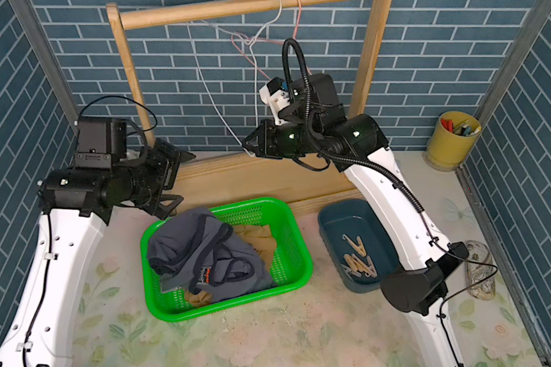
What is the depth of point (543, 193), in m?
0.91
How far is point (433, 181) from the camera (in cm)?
118.8
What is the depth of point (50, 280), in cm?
42.6
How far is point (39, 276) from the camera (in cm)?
42.8
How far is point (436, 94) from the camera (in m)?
1.10
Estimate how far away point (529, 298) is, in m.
0.97
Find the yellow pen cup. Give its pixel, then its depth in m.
(451, 142), 1.121 m
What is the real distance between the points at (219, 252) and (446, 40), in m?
0.77
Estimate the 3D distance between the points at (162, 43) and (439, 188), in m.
0.90
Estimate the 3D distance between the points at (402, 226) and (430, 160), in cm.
73.0
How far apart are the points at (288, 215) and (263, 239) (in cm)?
8.9
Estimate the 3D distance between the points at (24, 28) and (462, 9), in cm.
103.5
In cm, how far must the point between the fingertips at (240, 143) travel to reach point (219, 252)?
25.8
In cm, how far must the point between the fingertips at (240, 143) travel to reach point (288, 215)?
28.4
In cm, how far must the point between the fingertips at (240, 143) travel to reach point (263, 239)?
31.2
